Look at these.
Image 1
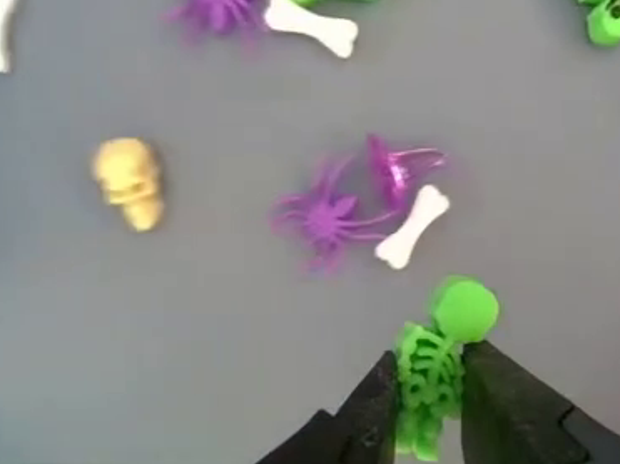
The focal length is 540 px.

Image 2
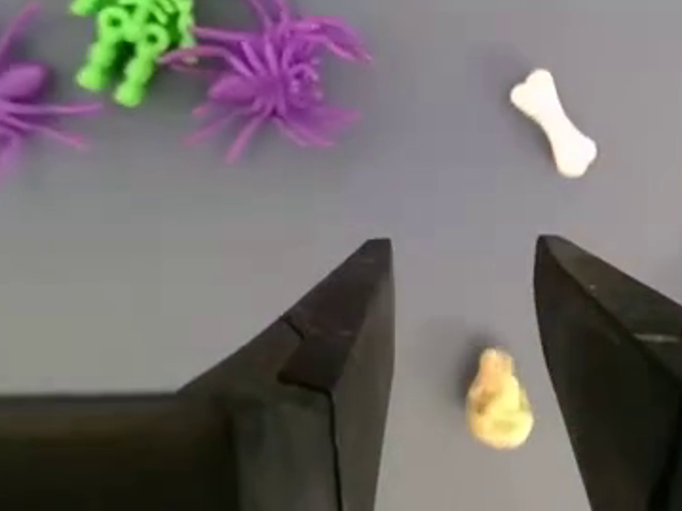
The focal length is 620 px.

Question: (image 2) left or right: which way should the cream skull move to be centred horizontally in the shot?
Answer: left

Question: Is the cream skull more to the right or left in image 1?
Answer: left

